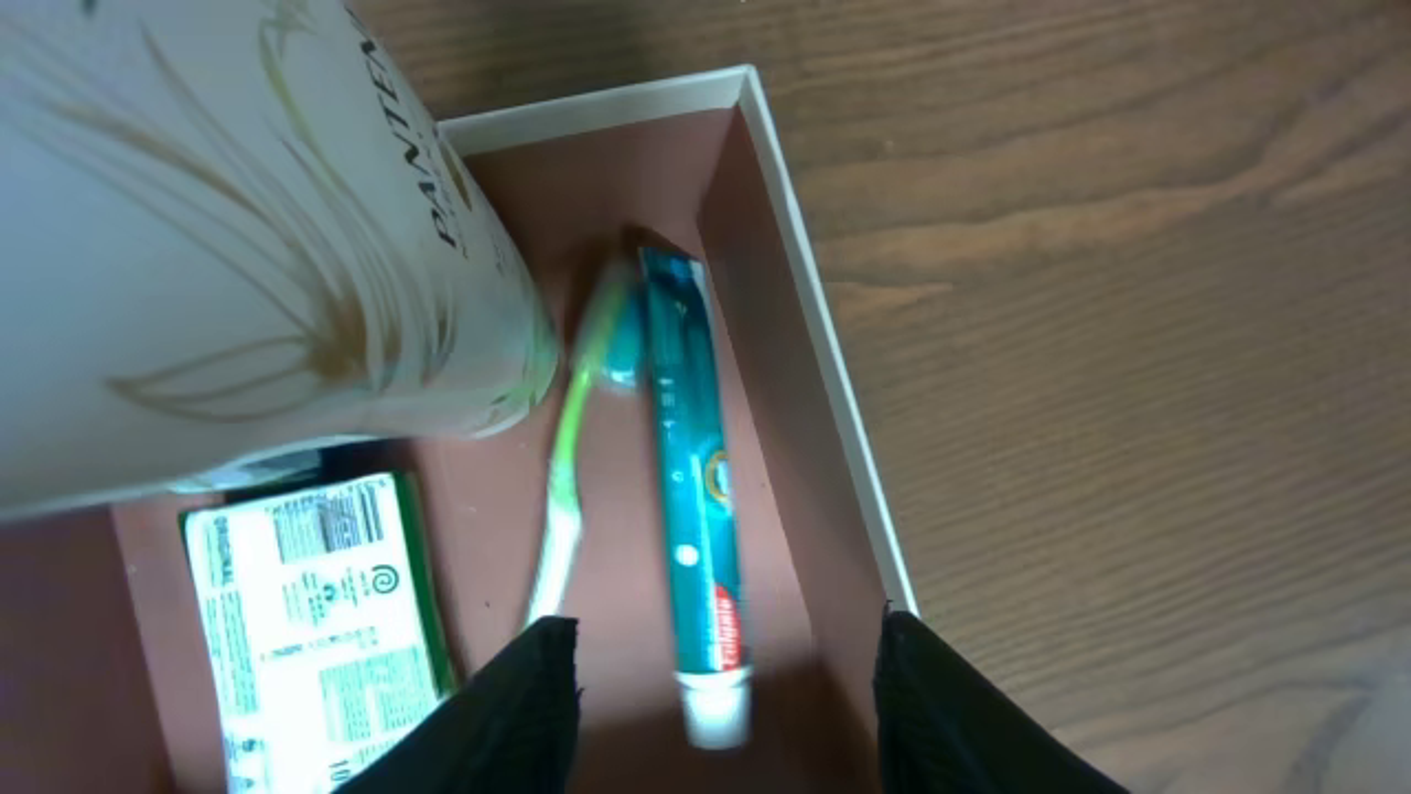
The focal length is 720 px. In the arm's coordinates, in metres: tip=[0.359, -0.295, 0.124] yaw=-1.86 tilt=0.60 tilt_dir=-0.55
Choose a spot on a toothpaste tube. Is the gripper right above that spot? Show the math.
Toothpaste tube: at (702, 552)
Where the gripper would land: (632, 556)
Gap right in the image ≈ 0.019 m
Gap up in the image ≈ 0.004 m
Image right, in the arm's axes = (cos(yaw), sin(yaw)) = (cos(-1.86), sin(-1.86)) = (-0.285, -0.958)
Image up, in the arm's axes = (-sin(yaw), cos(yaw)) = (0.958, -0.285)
Move = gap right × image right + gap up × image up = 0.019 × (-0.285, -0.958) + 0.004 × (0.958, -0.285) = (-0.002, -0.019) m
New position = tip + move = (0.359, -0.295) + (-0.002, -0.019) = (0.357, -0.314) m
Length of the move = √((-0.002)² + (-0.019)²) = 0.019 m
Lined up (within 0.02 m)? 0.019 < 0.02, so yes
